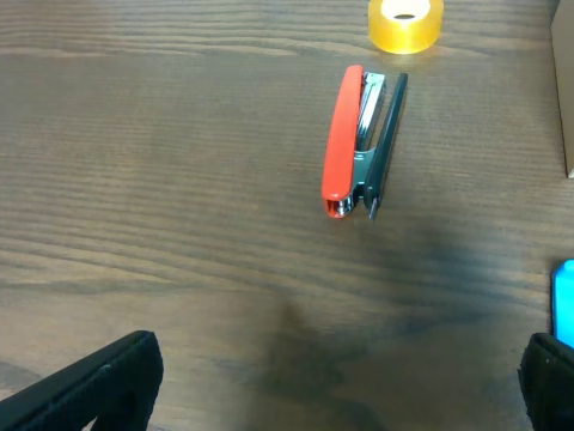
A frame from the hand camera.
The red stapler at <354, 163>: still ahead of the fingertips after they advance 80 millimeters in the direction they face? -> yes
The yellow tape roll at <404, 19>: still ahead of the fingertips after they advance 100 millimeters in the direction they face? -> yes
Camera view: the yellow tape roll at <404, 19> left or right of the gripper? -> Right, I think.
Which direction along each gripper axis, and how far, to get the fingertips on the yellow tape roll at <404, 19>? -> Move the gripper 45 millimeters to the right, 77 millimeters up and 216 millimeters forward.
